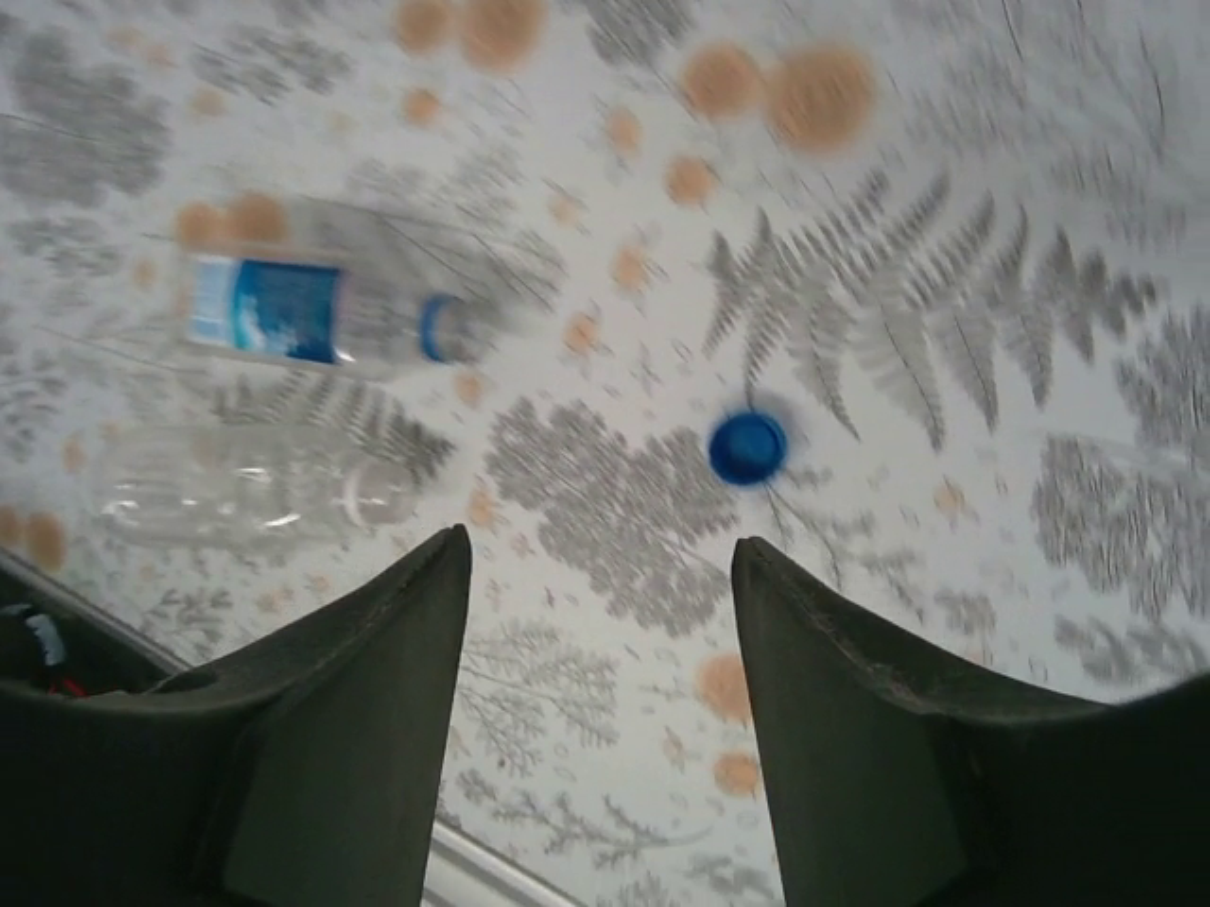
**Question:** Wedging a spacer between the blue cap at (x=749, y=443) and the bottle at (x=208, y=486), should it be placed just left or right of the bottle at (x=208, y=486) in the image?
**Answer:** right

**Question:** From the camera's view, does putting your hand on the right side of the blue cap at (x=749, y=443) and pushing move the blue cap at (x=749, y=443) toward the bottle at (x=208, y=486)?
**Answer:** yes

